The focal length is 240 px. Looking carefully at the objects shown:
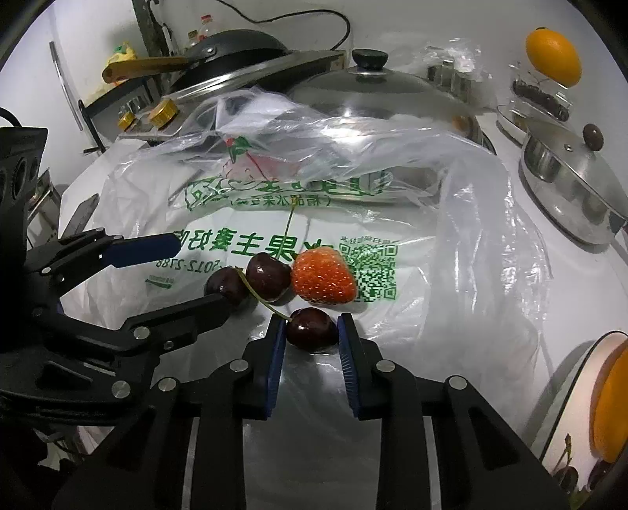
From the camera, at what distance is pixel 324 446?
94mm

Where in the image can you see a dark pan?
(235,47)

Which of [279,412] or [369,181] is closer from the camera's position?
[279,412]

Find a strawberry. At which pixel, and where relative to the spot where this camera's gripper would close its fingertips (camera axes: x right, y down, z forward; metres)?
(323, 275), offset (0.005, -0.027, -0.009)

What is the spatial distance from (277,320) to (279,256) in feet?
0.208

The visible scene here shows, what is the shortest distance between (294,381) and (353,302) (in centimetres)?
5.7

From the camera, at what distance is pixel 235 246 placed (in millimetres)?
180

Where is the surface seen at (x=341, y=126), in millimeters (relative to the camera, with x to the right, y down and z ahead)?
(17, -72, 120)

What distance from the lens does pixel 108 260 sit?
120 millimetres

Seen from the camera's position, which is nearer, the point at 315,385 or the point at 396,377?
the point at 396,377

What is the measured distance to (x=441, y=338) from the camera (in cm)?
11.4

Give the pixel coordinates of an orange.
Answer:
[554,56]

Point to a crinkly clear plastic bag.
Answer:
(451, 219)

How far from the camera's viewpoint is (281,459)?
0.298ft

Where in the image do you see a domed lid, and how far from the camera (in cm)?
(376, 86), 20.2 cm

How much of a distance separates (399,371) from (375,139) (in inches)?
4.32

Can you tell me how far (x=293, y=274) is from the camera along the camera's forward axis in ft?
0.428

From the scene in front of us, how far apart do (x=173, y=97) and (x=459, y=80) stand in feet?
1.511

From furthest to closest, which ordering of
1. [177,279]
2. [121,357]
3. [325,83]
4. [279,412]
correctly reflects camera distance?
[325,83]
[177,279]
[279,412]
[121,357]

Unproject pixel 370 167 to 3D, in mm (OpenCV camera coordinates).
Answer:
(34, -51, 128)

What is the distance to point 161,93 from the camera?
0.743 m

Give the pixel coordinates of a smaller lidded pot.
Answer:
[568, 176]

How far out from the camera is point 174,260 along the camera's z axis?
0.182m
